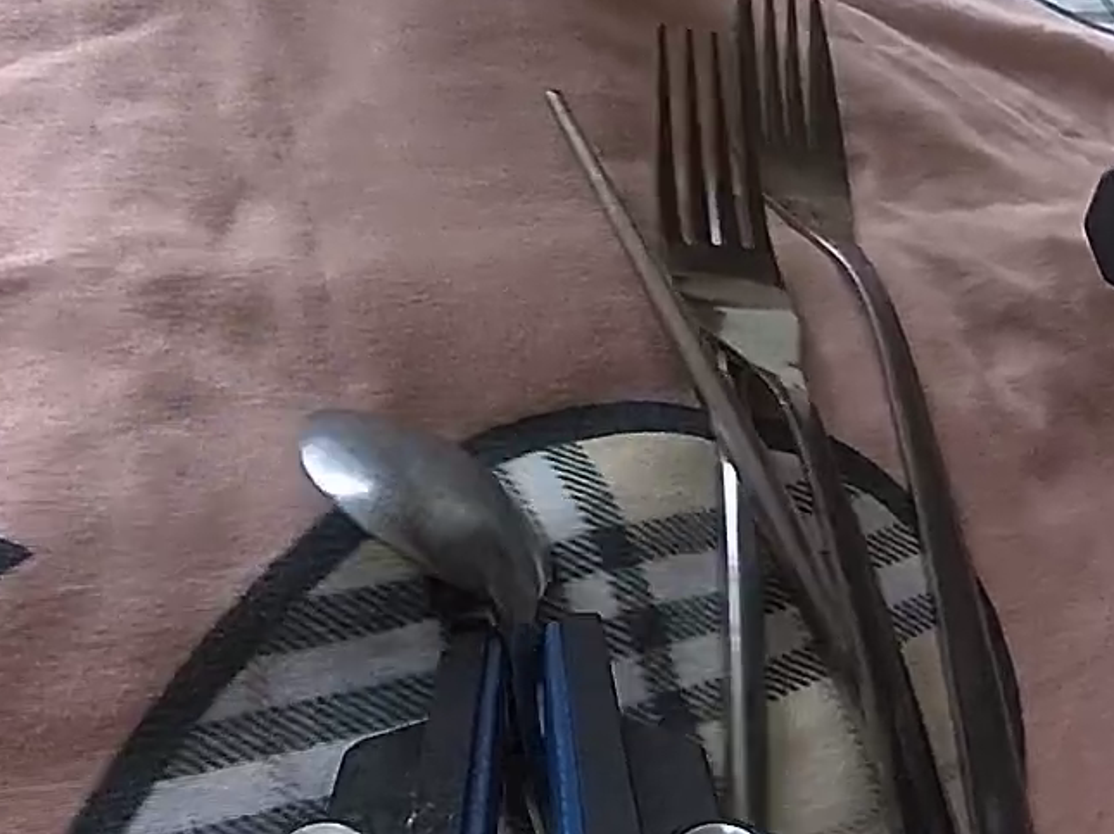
Input: To grasp the spoon at pixel (422,492), what opening width is needed? In cm, please. Return JSON.
Output: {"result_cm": 1.6}
Input: Report the longest visible dimension of the spoon at pixel (422,492). In cm, please. Return JSON.
Output: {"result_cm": 3.8}
